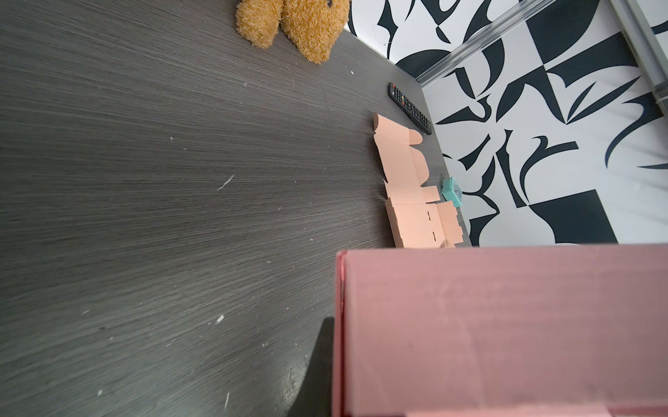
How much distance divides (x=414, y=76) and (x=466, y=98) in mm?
185

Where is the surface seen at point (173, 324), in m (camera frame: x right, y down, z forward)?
(-0.128, 0.088, 0.176)

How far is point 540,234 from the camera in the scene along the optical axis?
0.637 m

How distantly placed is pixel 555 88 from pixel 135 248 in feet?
2.897

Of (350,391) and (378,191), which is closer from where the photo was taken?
(350,391)

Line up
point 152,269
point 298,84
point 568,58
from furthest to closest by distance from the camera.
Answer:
point 568,58 → point 298,84 → point 152,269

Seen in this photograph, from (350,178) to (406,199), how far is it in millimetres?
167

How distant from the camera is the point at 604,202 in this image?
1.817ft

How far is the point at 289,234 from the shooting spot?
0.268 metres

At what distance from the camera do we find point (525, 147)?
65.2 cm

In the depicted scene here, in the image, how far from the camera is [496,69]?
692 millimetres

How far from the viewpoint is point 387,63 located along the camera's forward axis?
0.628 meters

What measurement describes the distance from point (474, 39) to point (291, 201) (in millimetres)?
770

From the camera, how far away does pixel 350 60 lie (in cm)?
48.5

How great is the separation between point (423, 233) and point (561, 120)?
47.9 centimetres

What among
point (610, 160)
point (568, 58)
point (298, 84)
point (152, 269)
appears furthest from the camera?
point (568, 58)

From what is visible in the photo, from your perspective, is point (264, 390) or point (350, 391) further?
point (264, 390)

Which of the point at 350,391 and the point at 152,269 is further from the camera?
the point at 152,269

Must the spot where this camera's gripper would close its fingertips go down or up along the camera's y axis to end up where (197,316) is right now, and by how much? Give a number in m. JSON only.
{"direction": "down", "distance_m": 0.037}

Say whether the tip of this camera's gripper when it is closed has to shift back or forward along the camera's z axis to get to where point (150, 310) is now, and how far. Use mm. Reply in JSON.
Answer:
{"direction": "forward", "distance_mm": 75}

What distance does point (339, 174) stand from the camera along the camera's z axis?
0.359 metres

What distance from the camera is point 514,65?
0.662 metres

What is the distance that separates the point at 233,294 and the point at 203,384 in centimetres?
6.2

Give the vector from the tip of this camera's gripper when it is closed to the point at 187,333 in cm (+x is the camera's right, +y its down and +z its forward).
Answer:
(-11.9, 4.6, 8.6)

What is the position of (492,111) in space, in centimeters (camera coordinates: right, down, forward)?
(44.9, -24.6, 70.2)

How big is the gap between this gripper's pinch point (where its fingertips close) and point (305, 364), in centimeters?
18.3

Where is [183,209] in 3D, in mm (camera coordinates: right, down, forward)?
(-137, 9, 201)
